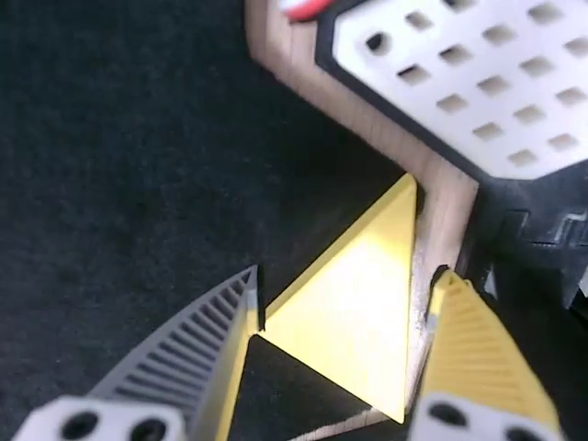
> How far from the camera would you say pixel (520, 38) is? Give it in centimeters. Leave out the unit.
8.3
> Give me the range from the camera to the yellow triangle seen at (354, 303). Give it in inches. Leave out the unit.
5.2
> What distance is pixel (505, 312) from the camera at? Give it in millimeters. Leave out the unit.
127
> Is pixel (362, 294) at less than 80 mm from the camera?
No.
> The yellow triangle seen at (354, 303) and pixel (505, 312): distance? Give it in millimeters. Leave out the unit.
45
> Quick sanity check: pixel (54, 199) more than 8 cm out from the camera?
Yes.
